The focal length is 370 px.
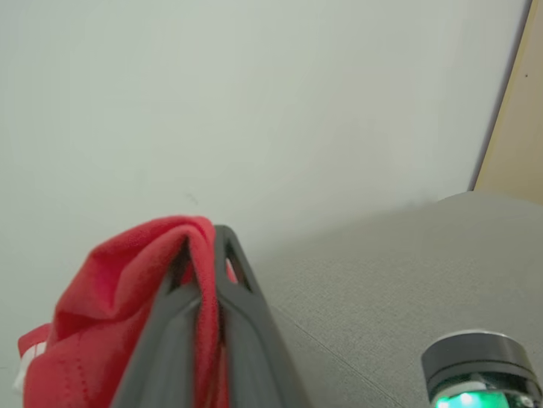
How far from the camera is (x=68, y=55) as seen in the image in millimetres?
459

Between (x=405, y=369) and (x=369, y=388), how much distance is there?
0.051 m

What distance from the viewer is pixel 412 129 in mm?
1207

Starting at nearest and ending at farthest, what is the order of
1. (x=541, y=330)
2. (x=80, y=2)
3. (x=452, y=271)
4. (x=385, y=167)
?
(x=80, y=2)
(x=541, y=330)
(x=452, y=271)
(x=385, y=167)

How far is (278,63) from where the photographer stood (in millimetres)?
735

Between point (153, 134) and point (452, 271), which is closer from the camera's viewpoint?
point (153, 134)

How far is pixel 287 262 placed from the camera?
0.689m

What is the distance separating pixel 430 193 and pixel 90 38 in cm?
131.0

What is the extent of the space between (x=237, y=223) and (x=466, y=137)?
1.133 metres

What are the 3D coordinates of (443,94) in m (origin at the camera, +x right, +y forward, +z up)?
(0.538, 1.272, 0.348)

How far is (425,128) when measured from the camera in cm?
126.7

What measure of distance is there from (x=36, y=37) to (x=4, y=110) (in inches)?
4.13

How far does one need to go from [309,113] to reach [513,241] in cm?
48.9

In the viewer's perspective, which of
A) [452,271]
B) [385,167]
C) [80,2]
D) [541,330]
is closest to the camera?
[80,2]

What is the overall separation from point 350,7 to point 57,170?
0.692 meters

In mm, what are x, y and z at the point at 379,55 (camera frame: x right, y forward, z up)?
(259, 956, 364)

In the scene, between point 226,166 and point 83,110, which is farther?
point 226,166

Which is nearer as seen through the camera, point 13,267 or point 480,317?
point 13,267

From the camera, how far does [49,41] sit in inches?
17.20

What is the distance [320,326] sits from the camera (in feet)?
1.824

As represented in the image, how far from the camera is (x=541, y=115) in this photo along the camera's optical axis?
1270 millimetres

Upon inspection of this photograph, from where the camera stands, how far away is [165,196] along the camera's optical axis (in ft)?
2.122

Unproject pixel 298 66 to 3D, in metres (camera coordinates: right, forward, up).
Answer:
(0.054, 0.776, 0.282)
